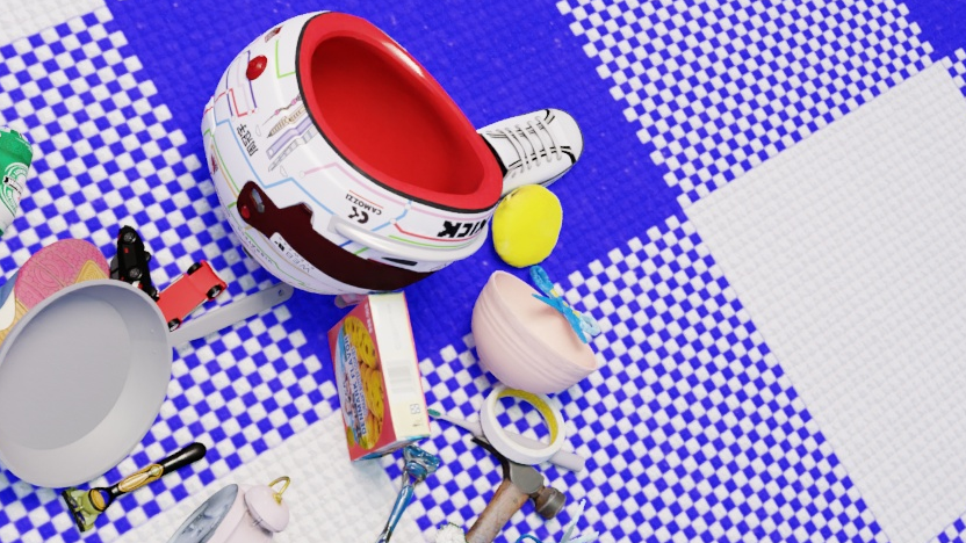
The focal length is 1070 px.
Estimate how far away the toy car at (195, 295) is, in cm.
108.3
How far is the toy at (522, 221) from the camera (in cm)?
119.3
